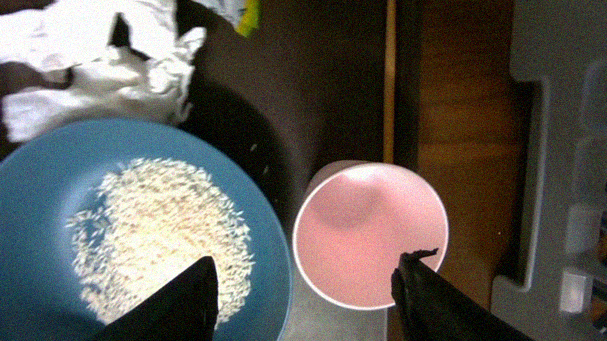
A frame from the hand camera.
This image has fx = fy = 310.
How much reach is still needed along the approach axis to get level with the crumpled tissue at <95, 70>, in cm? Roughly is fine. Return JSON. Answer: {"value_cm": 13}
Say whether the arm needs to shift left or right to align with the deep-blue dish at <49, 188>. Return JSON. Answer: {"value": "left"}
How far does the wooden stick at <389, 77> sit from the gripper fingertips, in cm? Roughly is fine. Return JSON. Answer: {"value_cm": 18}
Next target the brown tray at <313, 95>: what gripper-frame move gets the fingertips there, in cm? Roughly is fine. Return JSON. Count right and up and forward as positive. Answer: {"right_cm": 1, "up_cm": 3, "forward_cm": 15}
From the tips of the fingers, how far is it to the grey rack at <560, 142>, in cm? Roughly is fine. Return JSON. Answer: {"value_cm": 19}
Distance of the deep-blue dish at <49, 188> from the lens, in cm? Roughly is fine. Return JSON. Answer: {"value_cm": 21}
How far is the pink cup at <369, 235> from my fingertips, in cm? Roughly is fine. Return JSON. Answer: {"value_cm": 13}
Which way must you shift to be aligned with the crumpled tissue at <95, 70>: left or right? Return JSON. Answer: {"value": "left"}
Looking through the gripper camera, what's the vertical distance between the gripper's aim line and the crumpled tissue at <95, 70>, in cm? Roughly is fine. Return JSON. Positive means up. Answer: {"up_cm": 5}
